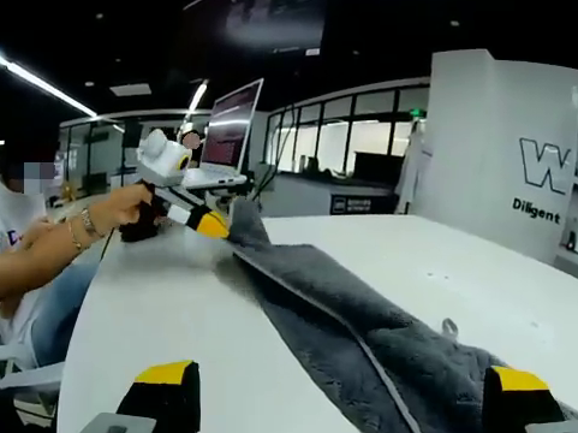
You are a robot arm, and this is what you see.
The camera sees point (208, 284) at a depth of 35.6 centimeters.
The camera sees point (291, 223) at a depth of 73.9 centimeters.
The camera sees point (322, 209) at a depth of 243.2 centimeters.
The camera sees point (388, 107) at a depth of 371.8 centimeters.
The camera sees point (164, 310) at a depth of 27.8 centimeters.
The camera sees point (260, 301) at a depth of 31.6 centimeters.
